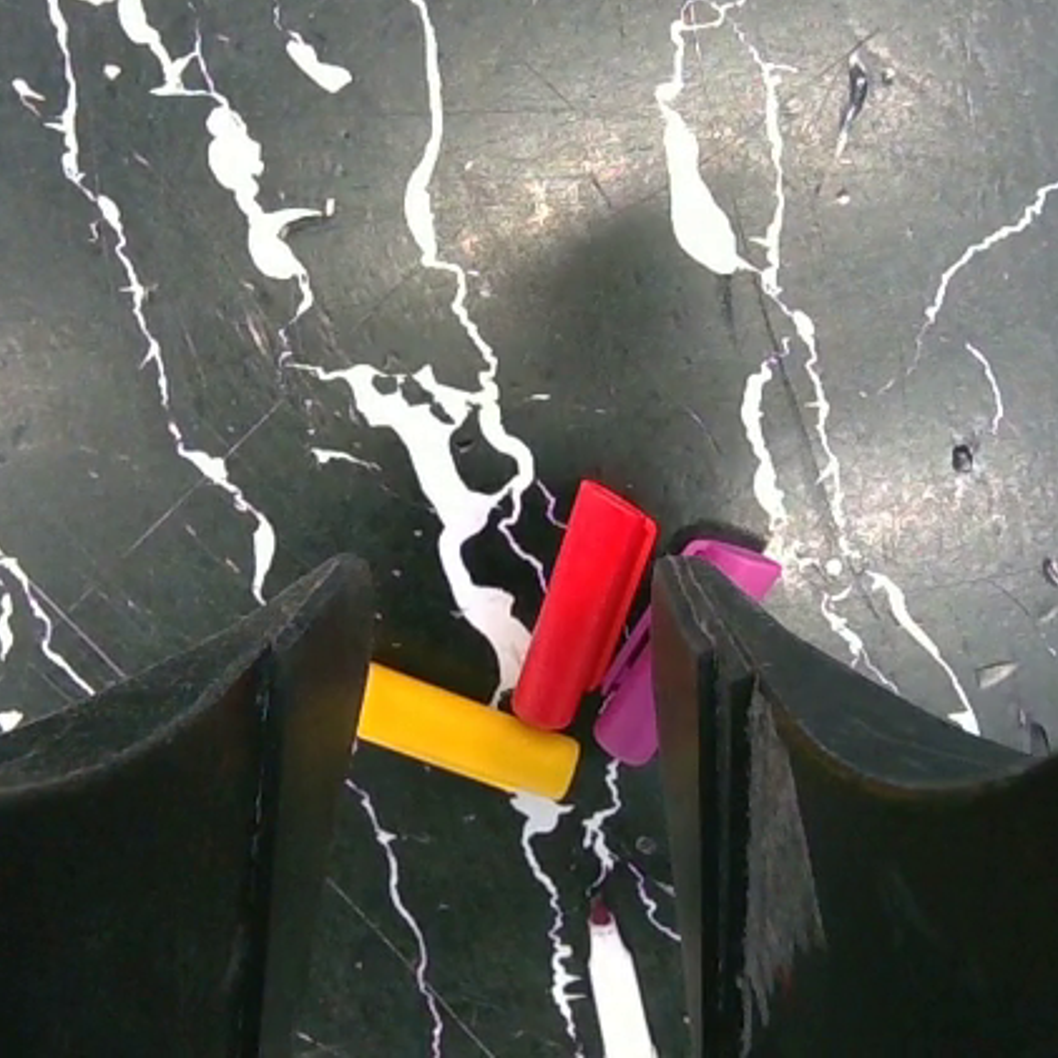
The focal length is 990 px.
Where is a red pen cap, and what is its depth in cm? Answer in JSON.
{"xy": [606, 544], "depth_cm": 15.9}
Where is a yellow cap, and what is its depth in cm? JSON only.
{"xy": [413, 717], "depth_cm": 16.6}
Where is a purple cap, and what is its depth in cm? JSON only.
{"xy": [624, 730], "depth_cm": 16.5}
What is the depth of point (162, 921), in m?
0.065
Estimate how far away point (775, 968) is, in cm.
7.3
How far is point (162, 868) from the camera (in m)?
0.065
